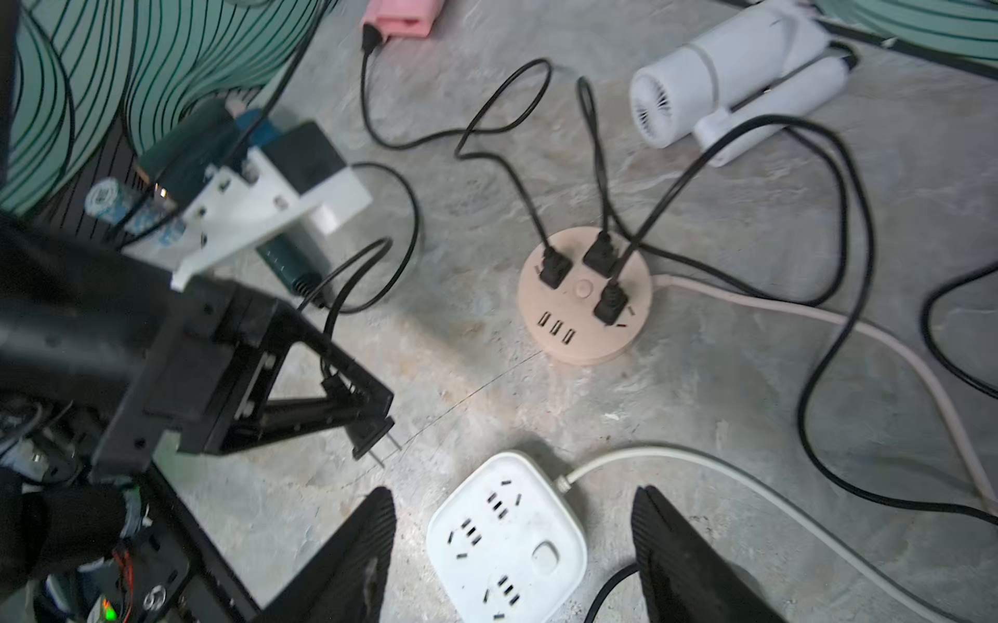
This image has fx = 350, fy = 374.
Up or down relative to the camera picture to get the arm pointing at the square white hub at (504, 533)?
Down
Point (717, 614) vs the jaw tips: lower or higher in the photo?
Lower
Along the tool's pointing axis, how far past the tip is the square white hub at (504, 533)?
9.3 cm
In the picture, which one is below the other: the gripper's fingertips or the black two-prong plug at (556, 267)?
The gripper's fingertips
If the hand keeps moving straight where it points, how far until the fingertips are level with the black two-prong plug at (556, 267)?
19.8 cm
